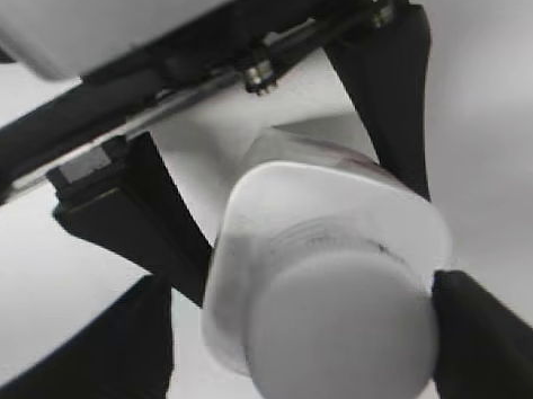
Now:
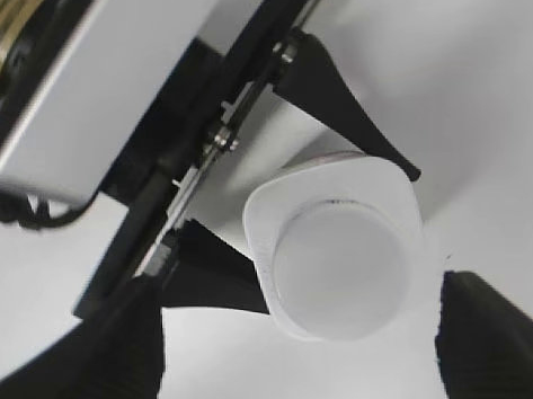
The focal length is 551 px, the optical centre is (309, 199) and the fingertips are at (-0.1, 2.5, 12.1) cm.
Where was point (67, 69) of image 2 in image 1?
out of view
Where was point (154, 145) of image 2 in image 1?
[180, 42]
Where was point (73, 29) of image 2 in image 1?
out of view
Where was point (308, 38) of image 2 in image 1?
[413, 11]
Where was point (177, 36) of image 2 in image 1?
out of view
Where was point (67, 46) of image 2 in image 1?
out of view
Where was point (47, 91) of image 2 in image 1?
out of view
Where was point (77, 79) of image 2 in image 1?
out of view
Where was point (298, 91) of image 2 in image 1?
[366, 66]
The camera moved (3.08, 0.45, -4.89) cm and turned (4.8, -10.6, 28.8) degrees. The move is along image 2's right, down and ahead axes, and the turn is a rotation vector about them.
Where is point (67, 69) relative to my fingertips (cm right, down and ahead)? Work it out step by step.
In image 1: out of view, so can't triangulate
Depth: about 12.1 cm
Right of the camera = (x - centre x) * depth / focal length = (67 - 309) * 12.1 / 551 = -5.3 cm
Down from the camera = (y - centre y) * depth / focal length = (69 - 199) * 12.1 / 551 = -2.9 cm
From the fingertips = (right, down, depth) - fingertips = (-5.3, -2.9, 12.1) - (-0.1, 2.5, 12.1) = (-5.2, -5.4, 0.0) cm
Is that point where the fingertips would close? no
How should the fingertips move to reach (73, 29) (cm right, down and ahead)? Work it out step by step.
In image 1: out of view, so can't triangulate
Depth: about 12.1 cm
Right of the camera = (x - centre x) * depth / focal length = (73 - 309) * 12.1 / 551 = -5.2 cm
Down from the camera = (y - centre y) * depth / focal length = (29 - 199) * 12.1 / 551 = -3.7 cm
From the fingertips = (right, down, depth) - fingertips = (-5.2, -3.7, 12.1) - (-0.1, 2.5, 12.1) = (-5.1, -6.2, 0.0) cm
Is that point where the fingertips would close? no
